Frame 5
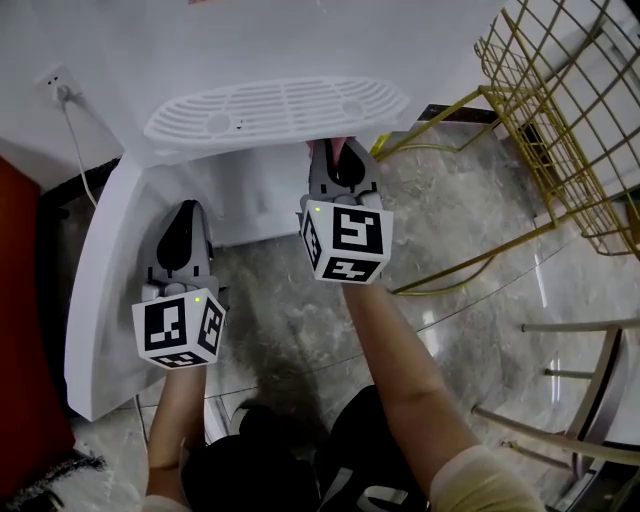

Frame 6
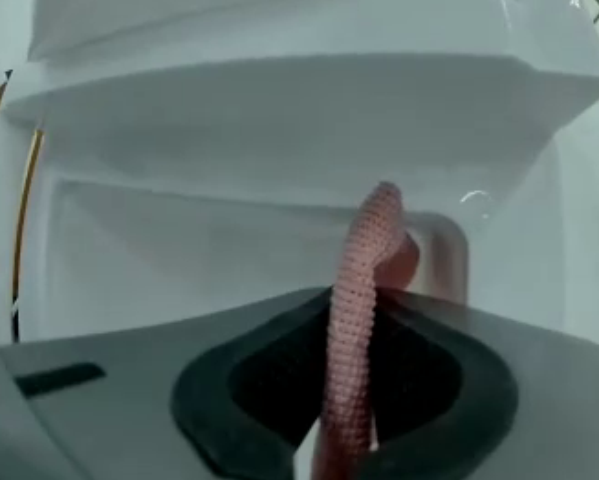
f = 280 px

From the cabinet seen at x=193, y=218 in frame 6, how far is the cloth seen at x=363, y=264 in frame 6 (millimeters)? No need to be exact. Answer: roughly 223 millimetres
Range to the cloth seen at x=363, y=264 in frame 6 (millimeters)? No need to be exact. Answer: Estimated at 93 millimetres.
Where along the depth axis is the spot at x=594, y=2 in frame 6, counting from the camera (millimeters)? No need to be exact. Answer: Somewhere near 86 millimetres.
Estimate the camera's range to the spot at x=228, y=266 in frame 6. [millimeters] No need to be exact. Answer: 296 millimetres, roughly.
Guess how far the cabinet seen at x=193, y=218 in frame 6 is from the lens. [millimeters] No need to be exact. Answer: 275 millimetres or so.
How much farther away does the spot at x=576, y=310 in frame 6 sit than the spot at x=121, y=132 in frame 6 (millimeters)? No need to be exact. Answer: Around 122 millimetres, I think.
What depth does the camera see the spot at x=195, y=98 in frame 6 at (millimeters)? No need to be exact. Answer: 83 millimetres or so.
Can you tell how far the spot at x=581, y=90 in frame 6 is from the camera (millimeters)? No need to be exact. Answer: Roughly 41 millimetres from the viewpoint.
